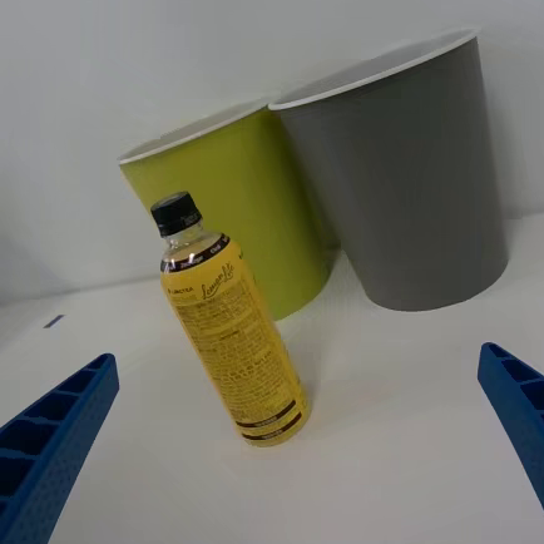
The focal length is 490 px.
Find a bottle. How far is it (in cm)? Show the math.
Location: (209, 287)
Edges: (189, 336), (264, 301)
Size in pixels = sqrt((264 - 189)^2 + (336 - 301)^2) = 83 px
Actual size ≈ 6.0 cm
Distance from the camera = focal length * actual size / size in pixels = 490 * 6.0 / 83 = 35.4 cm
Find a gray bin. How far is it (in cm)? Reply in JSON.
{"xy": [404, 164], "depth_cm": 41.0}
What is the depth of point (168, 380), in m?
0.531
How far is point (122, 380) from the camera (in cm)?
56.7
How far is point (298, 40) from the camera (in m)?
0.570
